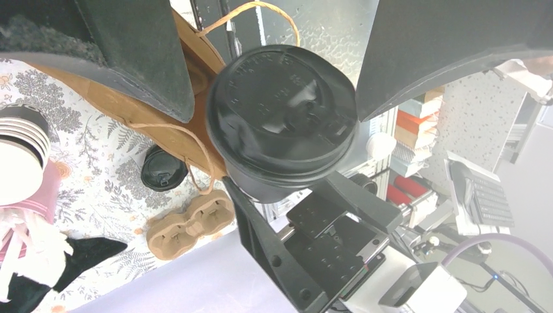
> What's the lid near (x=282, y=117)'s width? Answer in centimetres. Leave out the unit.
8.2
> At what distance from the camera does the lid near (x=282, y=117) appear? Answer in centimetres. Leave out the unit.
14.6
